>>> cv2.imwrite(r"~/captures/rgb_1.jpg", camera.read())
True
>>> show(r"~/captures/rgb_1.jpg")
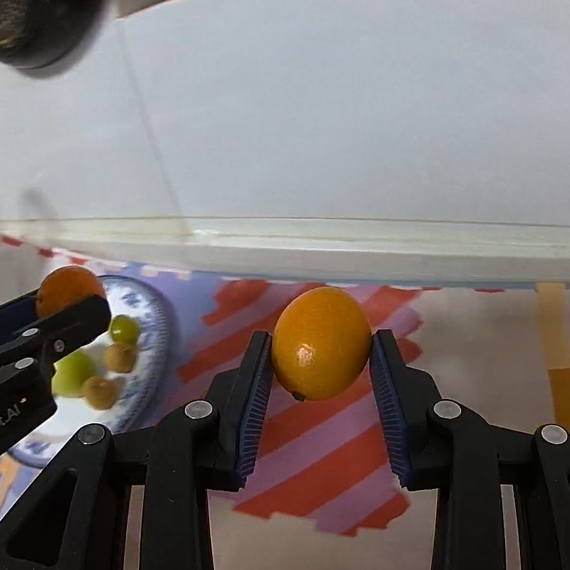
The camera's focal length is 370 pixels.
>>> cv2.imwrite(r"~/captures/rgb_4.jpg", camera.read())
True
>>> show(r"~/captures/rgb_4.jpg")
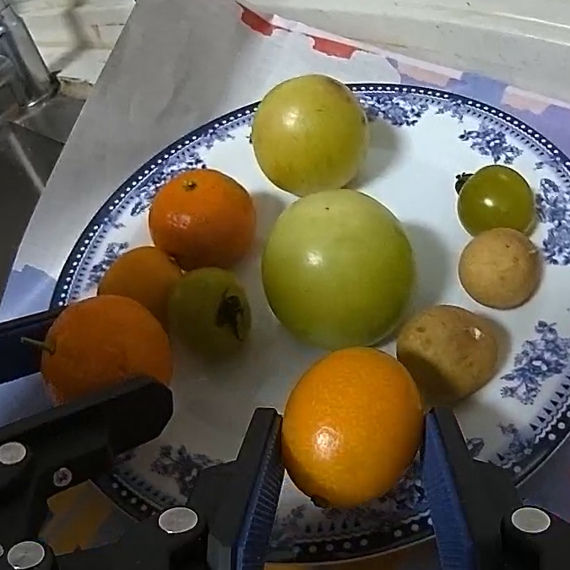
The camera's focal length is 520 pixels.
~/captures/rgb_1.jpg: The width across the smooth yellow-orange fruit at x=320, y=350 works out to 0.036 m.
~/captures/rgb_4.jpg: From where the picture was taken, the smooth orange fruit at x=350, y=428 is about 0.105 m away.
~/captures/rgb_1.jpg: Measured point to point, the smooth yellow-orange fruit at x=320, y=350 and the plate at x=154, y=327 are 0.238 m apart.
